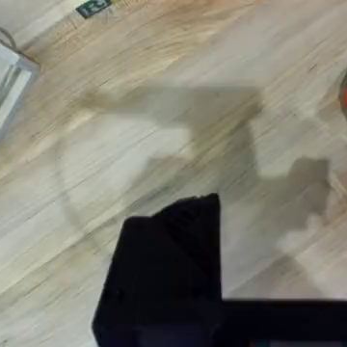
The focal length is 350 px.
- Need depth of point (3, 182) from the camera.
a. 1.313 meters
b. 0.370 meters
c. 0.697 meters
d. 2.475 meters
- b. 0.370 meters
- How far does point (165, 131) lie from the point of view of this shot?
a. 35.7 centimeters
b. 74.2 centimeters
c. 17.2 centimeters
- a. 35.7 centimeters
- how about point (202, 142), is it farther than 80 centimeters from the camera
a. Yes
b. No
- b. No
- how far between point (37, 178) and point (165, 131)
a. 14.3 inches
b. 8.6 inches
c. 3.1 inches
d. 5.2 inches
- d. 5.2 inches
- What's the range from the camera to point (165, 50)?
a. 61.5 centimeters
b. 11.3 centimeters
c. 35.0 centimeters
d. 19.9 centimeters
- c. 35.0 centimeters
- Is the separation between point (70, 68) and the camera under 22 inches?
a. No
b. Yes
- b. Yes
